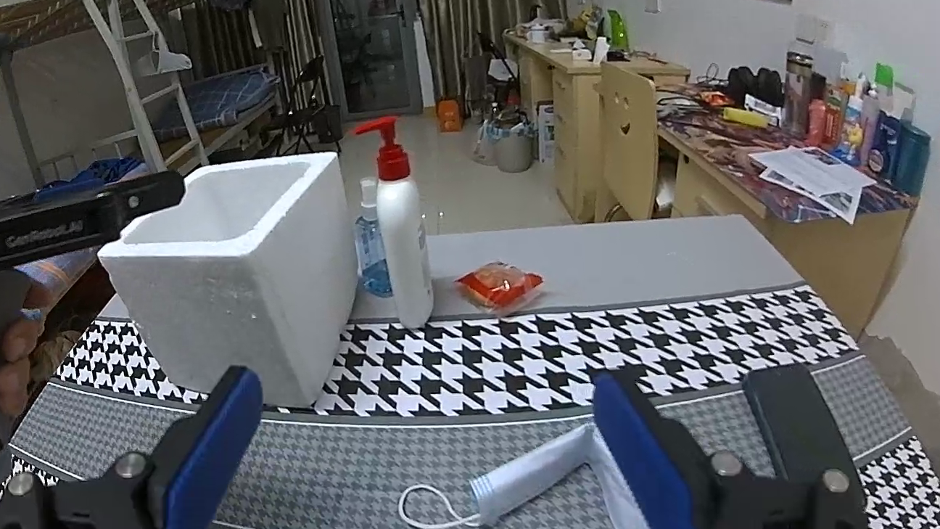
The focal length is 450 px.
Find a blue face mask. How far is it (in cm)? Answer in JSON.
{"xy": [504, 489], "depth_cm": 23.6}
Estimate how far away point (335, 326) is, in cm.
40.6
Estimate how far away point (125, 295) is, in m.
0.317
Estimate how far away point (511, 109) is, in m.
2.484
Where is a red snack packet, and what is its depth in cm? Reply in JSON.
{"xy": [500, 289], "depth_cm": 42.9}
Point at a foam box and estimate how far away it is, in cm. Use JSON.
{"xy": [246, 273], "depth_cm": 27.5}
